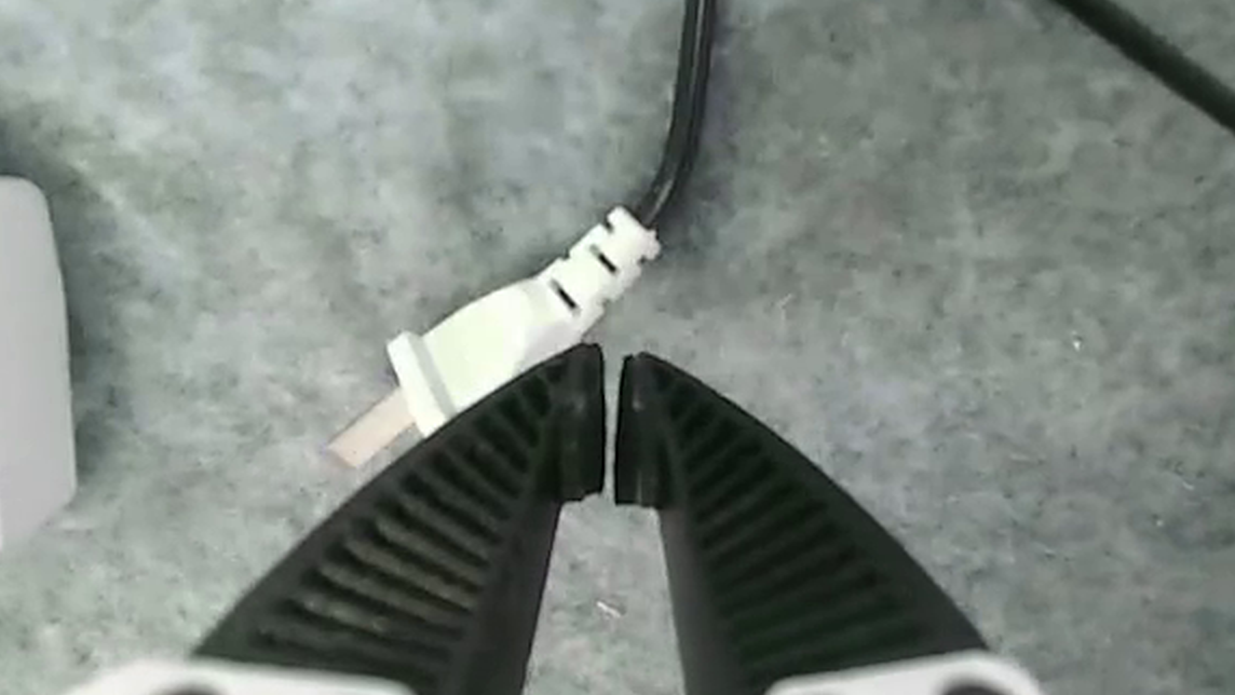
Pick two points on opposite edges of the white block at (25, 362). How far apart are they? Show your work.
Actual size ~ 5.2 cm
Opposite edges: (25, 180), (25, 538)
Size in the image = 538 - 180 = 358 px
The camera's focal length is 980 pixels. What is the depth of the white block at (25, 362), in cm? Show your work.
Distance = focal length * actual size / size in the image = 980 * 5.2 / 358 = 14.2 cm
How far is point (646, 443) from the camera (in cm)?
11.3
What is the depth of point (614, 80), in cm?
13.5
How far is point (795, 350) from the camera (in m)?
0.145
